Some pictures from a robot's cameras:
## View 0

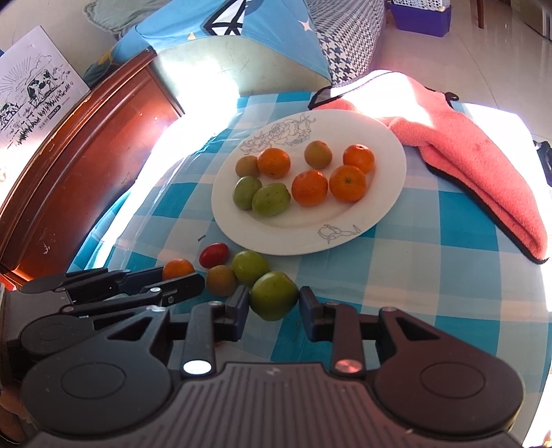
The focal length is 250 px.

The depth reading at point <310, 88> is 0.371 metres.
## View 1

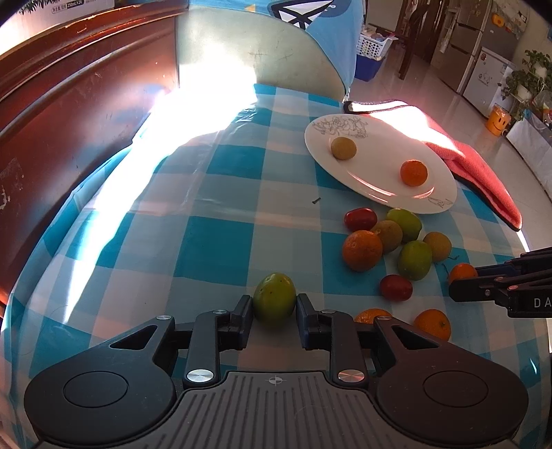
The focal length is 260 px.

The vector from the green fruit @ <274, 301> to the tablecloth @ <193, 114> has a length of 0.311 metres.
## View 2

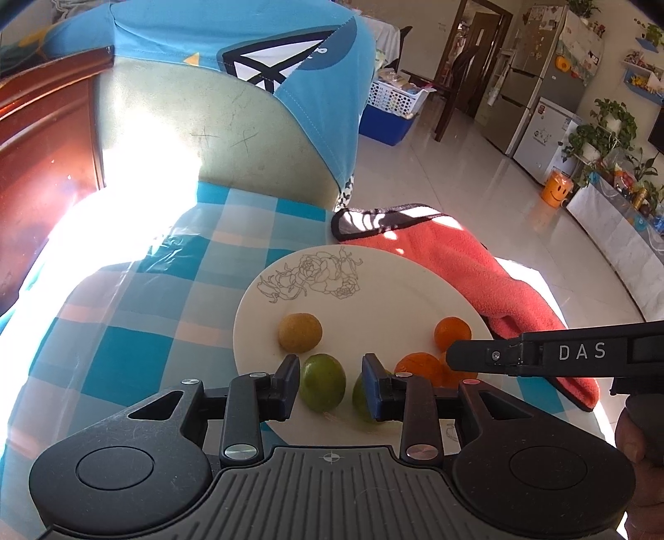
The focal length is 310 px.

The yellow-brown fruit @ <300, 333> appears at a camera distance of 0.195 metres.
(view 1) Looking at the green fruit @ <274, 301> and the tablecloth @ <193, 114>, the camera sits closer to the green fruit.
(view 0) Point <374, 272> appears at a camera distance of 0.187 metres.
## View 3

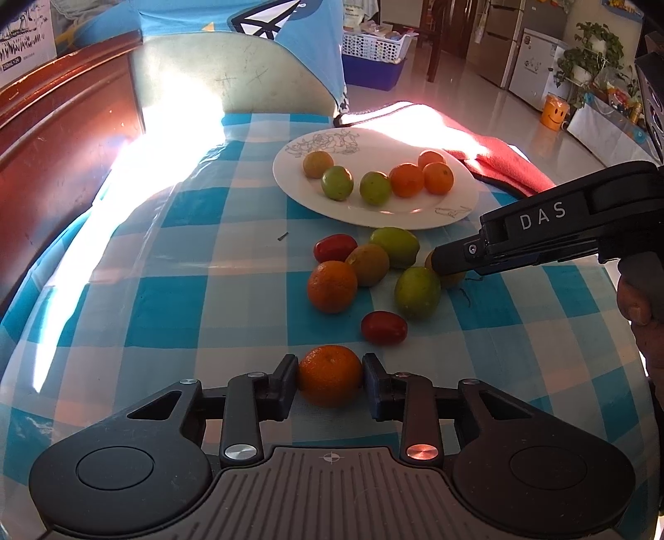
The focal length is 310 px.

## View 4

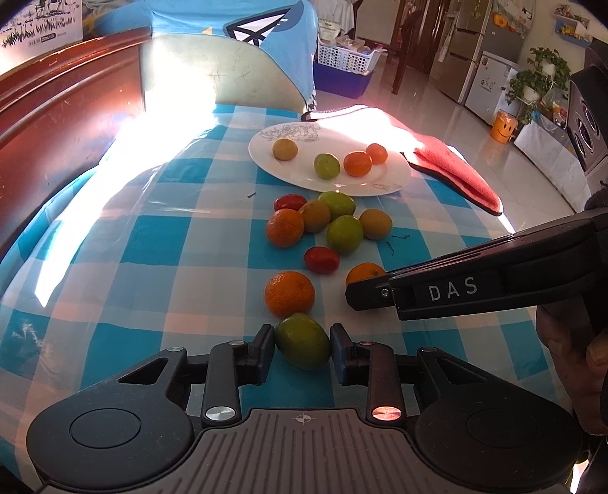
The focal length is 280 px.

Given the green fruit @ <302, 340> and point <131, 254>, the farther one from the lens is point <131, 254>.
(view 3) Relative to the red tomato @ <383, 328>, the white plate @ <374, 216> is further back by 0.064 metres.
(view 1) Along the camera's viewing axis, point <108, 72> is 0.197 metres out.
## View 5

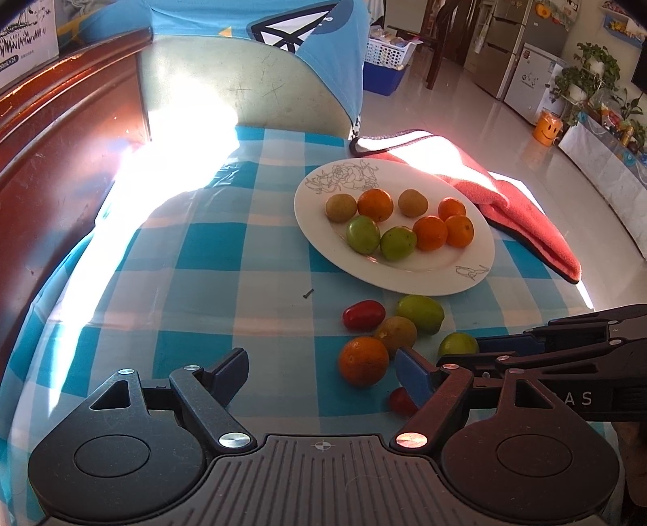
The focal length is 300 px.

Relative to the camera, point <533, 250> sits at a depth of 0.306 metres.
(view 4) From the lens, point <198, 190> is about 0.278 metres away.
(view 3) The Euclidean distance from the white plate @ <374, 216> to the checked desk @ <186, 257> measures 0.151 metres.
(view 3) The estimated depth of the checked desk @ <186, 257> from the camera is 0.221 metres.
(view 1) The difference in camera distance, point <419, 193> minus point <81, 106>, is 0.086 metres.
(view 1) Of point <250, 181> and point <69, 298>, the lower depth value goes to point <69, 298>.
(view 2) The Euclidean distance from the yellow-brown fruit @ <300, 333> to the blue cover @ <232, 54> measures 0.270 metres.
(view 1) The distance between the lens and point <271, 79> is 0.401 metres.
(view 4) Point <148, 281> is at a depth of 0.200 metres.
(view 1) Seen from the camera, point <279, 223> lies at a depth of 0.221 metres.
